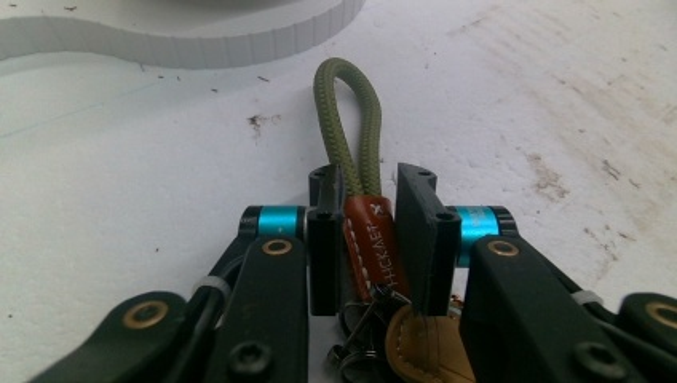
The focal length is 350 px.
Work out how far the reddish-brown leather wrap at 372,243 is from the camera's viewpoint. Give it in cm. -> 9 centimetres.
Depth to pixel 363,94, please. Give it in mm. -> 143 millimetres.
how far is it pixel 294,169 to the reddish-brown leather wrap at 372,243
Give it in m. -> 0.05 metres.
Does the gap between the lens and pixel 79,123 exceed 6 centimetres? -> Yes.
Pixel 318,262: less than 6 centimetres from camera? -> No.
